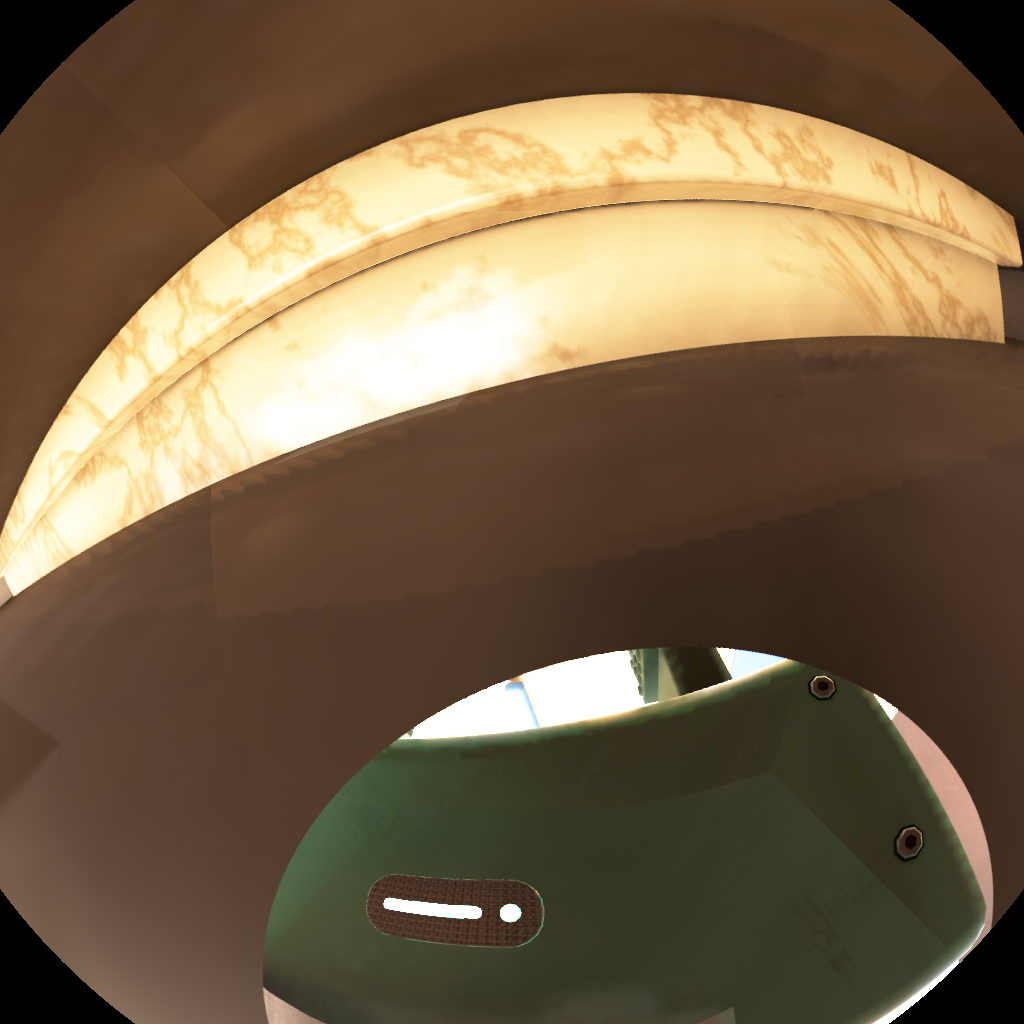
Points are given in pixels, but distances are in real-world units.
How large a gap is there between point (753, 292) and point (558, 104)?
136 millimetres

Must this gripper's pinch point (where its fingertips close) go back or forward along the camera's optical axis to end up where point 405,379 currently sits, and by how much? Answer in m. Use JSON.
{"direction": "forward", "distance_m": 0.040}

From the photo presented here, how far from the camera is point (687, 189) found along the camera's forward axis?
11.9cm

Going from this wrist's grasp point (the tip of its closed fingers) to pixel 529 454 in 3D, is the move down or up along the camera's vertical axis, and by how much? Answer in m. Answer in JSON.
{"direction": "up", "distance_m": 0.016}

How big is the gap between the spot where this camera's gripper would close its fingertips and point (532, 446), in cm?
9.0

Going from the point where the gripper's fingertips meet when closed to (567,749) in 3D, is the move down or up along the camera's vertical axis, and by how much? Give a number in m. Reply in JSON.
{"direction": "down", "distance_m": 0.021}

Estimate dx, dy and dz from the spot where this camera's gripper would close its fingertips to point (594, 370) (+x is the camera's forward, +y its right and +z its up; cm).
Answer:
(0.0, 3.3, 6.5)

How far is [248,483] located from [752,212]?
281 mm

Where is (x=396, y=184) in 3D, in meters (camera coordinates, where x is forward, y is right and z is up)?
(0.115, -0.049, 0.139)

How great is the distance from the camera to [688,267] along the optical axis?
15.3 centimetres

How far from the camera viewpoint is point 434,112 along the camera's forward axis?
0.09 meters

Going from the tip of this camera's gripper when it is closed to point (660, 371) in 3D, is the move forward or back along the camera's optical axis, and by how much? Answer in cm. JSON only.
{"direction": "back", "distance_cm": 4.0}

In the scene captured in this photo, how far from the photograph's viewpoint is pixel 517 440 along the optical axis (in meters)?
0.06

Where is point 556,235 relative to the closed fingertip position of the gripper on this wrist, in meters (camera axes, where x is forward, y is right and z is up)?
(0.006, 0.021, 0.142)

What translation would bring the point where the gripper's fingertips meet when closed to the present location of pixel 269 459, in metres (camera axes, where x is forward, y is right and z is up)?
(0.061, -0.153, 0.041)

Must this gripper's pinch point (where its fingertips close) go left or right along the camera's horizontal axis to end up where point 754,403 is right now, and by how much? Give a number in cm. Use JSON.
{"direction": "right", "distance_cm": 4.0}

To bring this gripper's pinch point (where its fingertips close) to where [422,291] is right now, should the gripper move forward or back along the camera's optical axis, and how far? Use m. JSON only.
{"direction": "forward", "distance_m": 0.020}

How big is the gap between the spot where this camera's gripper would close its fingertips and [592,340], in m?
0.10

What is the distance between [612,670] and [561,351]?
22.3 centimetres

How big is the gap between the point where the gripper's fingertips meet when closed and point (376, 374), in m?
0.12
